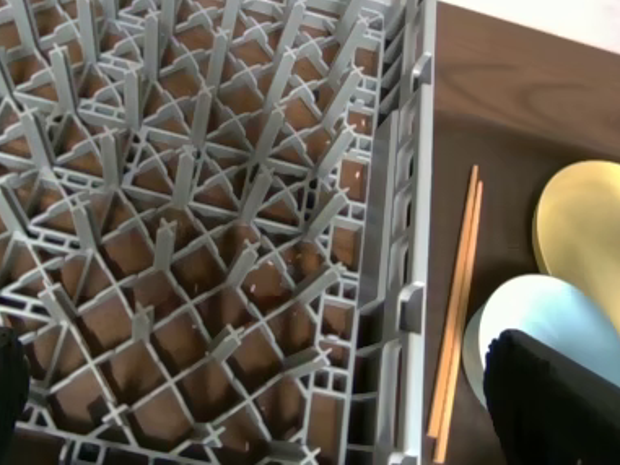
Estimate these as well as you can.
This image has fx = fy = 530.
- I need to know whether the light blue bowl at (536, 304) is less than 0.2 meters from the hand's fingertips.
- No
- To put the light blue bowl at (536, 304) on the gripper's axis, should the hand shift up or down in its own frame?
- Down
